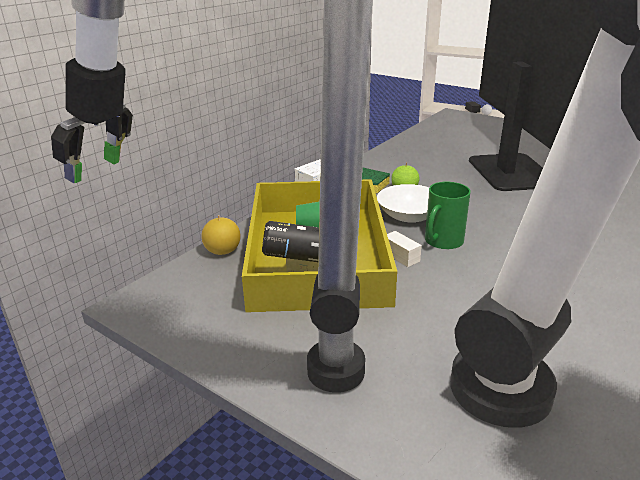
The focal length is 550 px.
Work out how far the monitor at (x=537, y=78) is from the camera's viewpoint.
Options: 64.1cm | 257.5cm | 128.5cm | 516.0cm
128.5cm
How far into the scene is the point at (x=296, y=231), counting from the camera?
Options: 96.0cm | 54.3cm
96.0cm
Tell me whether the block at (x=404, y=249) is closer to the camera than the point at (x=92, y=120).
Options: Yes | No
No
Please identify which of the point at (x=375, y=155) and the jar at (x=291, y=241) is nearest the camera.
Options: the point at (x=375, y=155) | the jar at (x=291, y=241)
the jar at (x=291, y=241)
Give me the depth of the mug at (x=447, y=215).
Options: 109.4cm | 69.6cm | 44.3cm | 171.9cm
109.4cm
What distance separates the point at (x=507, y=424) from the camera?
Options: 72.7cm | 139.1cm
72.7cm
